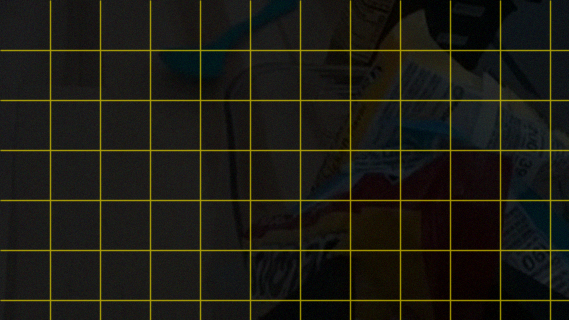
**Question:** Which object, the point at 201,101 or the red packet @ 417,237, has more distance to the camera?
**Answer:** the point at 201,101

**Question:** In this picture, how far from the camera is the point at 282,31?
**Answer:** 43.3 cm

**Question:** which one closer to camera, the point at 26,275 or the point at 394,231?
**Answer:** the point at 394,231

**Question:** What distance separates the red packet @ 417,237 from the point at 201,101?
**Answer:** 27.6 cm

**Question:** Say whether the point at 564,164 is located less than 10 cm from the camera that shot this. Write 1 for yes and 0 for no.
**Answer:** 0

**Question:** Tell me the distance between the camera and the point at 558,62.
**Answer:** 247.6 cm

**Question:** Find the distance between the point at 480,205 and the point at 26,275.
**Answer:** 21.8 cm

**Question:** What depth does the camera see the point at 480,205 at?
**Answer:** 8.8 cm

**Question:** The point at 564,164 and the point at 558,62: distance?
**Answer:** 264.2 cm

